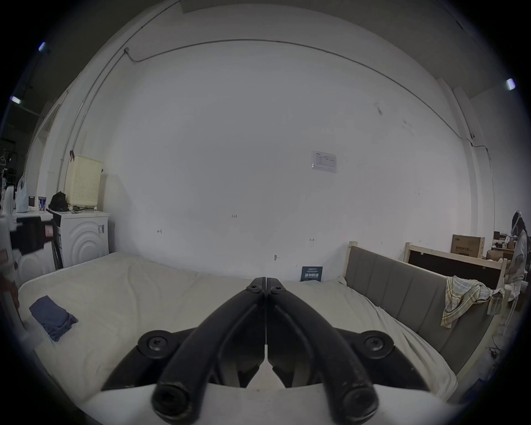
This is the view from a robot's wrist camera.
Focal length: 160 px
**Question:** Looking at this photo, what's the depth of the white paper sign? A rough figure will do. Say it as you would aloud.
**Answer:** forty-seven inches

